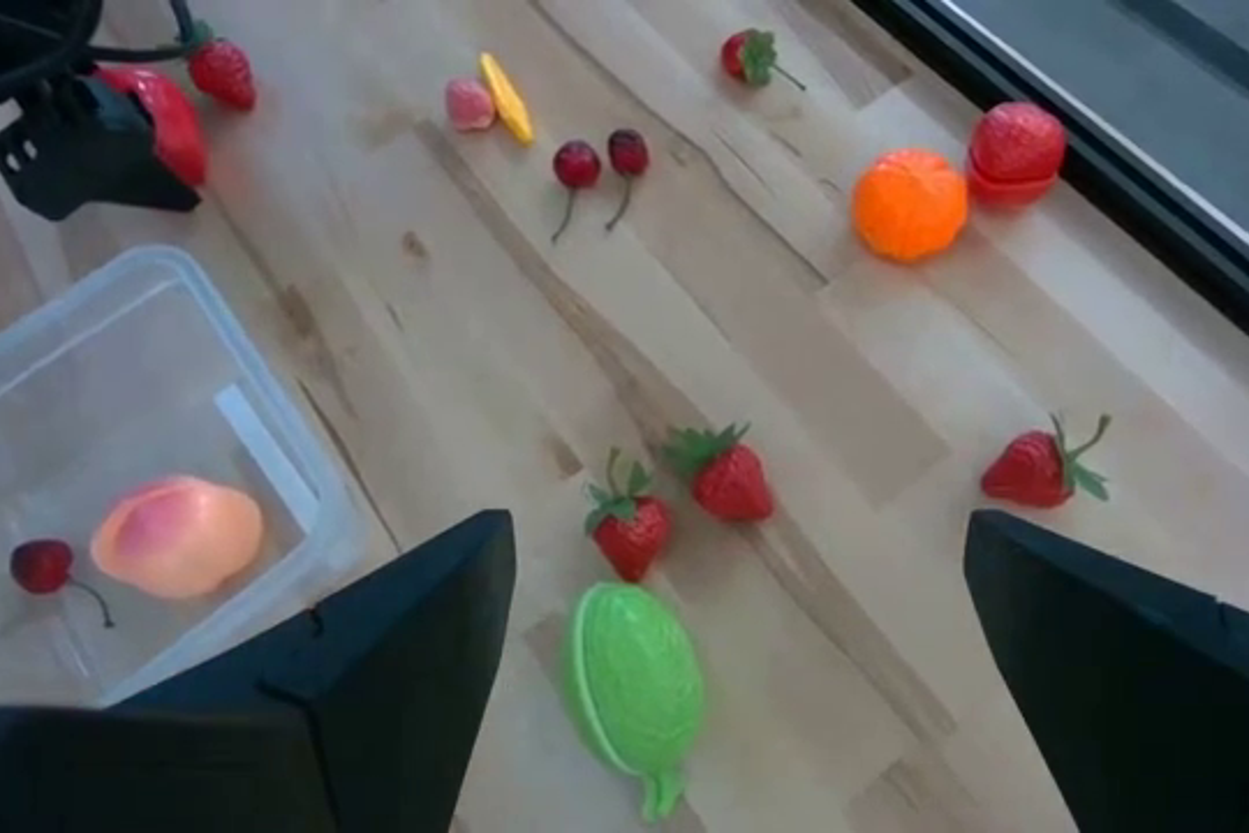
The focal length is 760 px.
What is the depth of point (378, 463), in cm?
34.6
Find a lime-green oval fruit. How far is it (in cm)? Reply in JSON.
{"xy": [634, 679], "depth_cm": 26.6}
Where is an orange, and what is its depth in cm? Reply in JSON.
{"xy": [912, 188], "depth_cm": 33.5}
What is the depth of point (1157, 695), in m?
0.071
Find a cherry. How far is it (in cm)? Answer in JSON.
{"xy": [42, 556], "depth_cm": 32.8}
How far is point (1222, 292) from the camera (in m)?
0.336
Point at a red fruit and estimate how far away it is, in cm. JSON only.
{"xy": [1035, 475], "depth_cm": 29.8}
